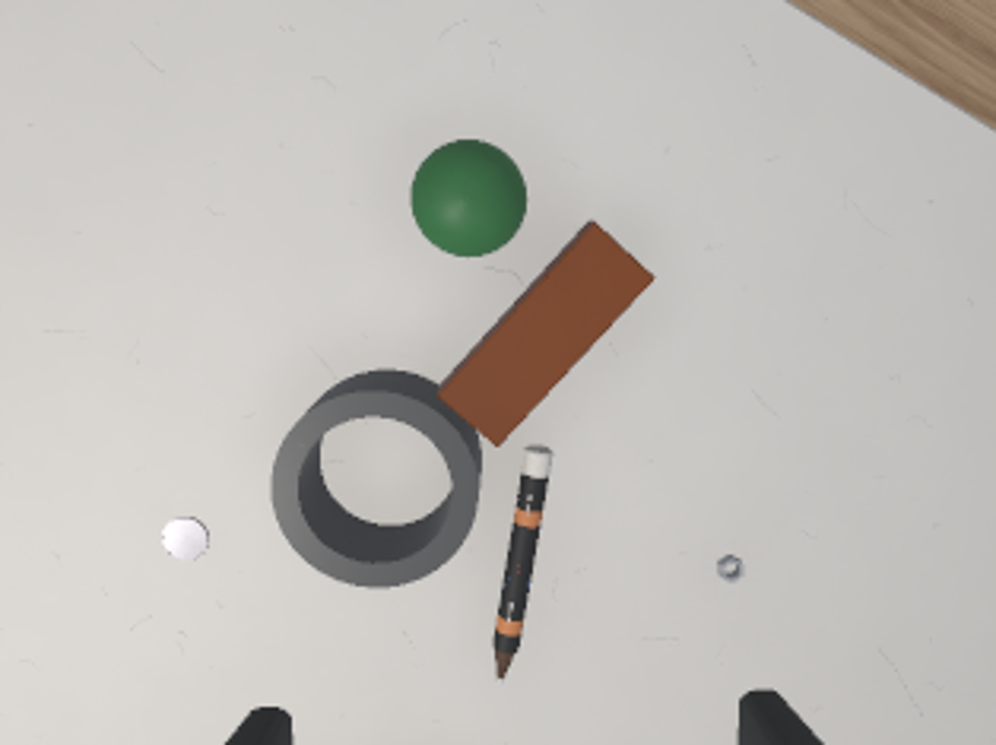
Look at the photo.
The gap between the jaw tips and the block is about 28.9cm.
The range from the camera to the roll of tape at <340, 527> is 43.6cm.
To center on the roll of tape, the arm must translate left.
In the comparison of the ball at <467, 198> and the marker, the gripper's nearest is the ball.
I need to move sideways to line up with the coin, and the move is 17.9cm to the left.
Straight-line range from the fingertips to the point at <708, 324>: 33.7cm.
Aligning the TCP with the point at <639, 236> requires a shift to the right.
To aim directly at the point at <639, 236>, the end effector must shift, in its own camera frame, up.
